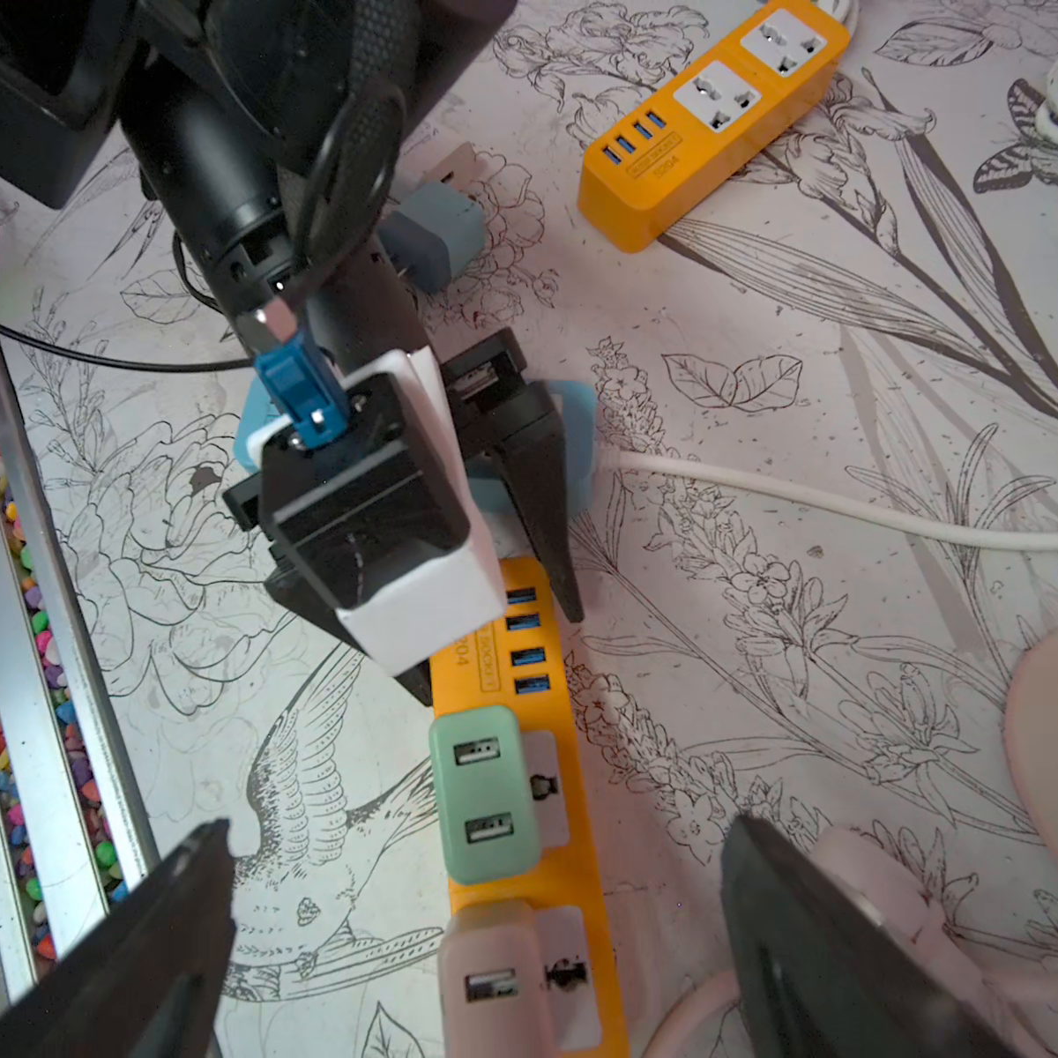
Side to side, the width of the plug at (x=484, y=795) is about 27mm.
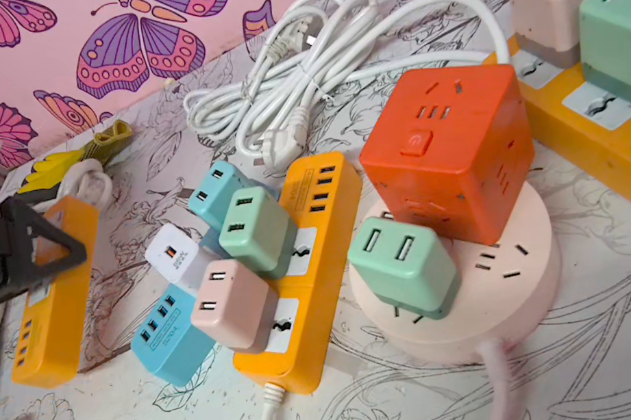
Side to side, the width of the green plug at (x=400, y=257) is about 56mm.
